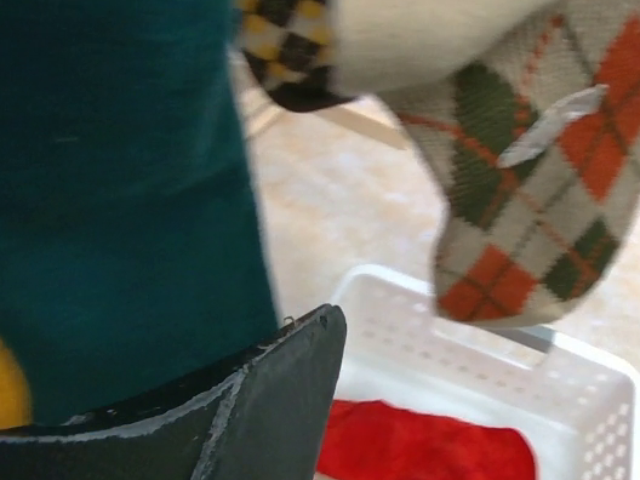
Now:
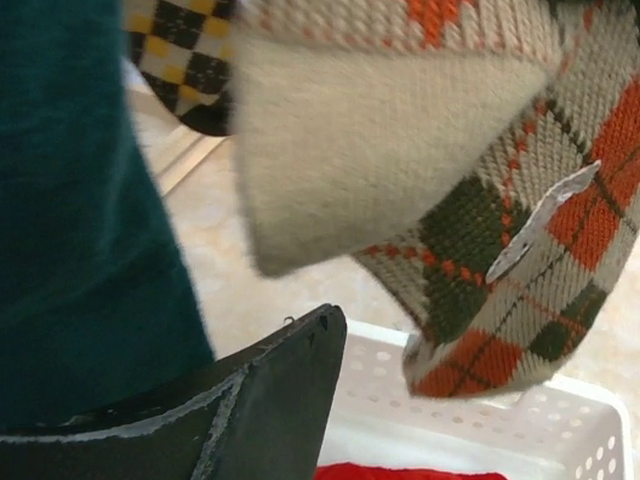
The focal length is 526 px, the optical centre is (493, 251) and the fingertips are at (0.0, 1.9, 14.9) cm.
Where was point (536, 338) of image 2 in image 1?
[550, 271]
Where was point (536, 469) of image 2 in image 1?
[550, 431]
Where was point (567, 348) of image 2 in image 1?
[579, 290]
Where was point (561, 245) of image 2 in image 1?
[573, 168]
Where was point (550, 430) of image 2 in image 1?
[567, 395]
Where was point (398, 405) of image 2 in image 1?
[426, 356]
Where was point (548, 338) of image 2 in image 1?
[561, 274]
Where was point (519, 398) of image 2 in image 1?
[541, 360]
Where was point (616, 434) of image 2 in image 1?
[629, 402]
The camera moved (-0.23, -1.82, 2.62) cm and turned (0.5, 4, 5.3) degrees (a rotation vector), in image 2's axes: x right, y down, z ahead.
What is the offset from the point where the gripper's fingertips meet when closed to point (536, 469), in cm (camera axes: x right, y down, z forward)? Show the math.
Same point in image 1: (550, 431)
Lens distortion: small
With the camera's turn undone = (550, 431) rotated by (-0.5, -4, -5.3) degrees = (530, 431)
Shift in y = 431 - 469 = -38 px
Pixels from centre = 431 - 251 = 180 px
Depth = (focal length * move down - pixels from centre * move ahead) / shift = (526 * (-1.82) - 180 * 2.62) / (-38) = (-957.32 - 471.6) / (-38) = -1428.92 / (-38) = 37.6 cm
Right of the camera = (x - centre x) * depth / focal length = (536 - 493) * 37.6 / 526 = 3.1 cm
Down from the camera = (y - centre y) * depth / focal length = (469 - 251) * 37.6 / 526 = 15.6 cm
From the fingertips = (right, down, depth) - fingertips = (3.1, 15.6, 37.6) - (0.0, 1.9, 14.9) = (3.1, 13.7, 22.7) cm
Between the fingers? no
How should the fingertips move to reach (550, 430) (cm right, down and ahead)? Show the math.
Same point in image 1: (567, 395)
Lens distortion: small
With the camera's turn undone = (567, 395) rotated by (-0.5, -4, -5.3) degrees = (543, 393)
Shift in y = 393 - 430 = -37 px
Pixels from centre = 393 - 251 = 142 px
Depth = (focal length * move down - pixels from centre * move ahead) / shift = (526 * (-1.82) - 142 * 2.62) / (-37) = (-957.32 - 372.04) / (-37) = -1329.36 / (-37) = 35.9 cm
Right of the camera = (x - centre x) * depth / focal length = (550 - 493) * 35.9 / 526 = 3.9 cm
Down from the camera = (y - centre y) * depth / focal length = (430 - 251) * 35.9 / 526 = 12.2 cm
From the fingertips = (right, down, depth) - fingertips = (3.9, 12.2, 35.9) - (0.0, 1.9, 14.9) = (3.9, 10.3, 21.0) cm
Between the fingers? no
